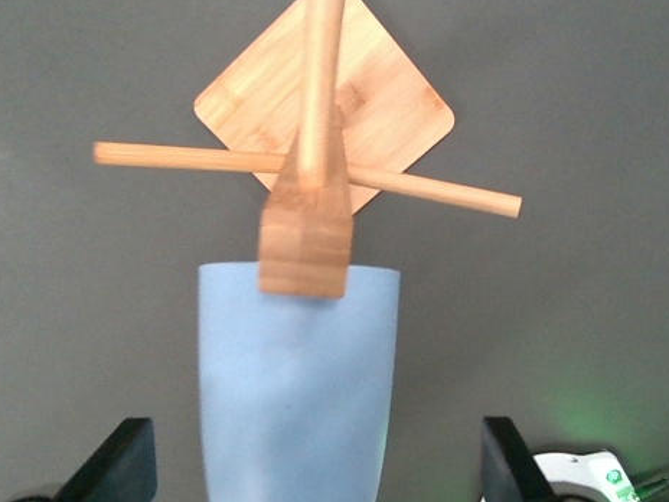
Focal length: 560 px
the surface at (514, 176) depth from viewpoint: 49 centimetres.
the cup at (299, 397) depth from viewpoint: 18 centimetres.
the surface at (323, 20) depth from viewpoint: 14 centimetres.
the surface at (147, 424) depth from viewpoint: 15 centimetres.
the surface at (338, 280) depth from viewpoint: 15 centimetres.
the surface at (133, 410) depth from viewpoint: 57 centimetres.
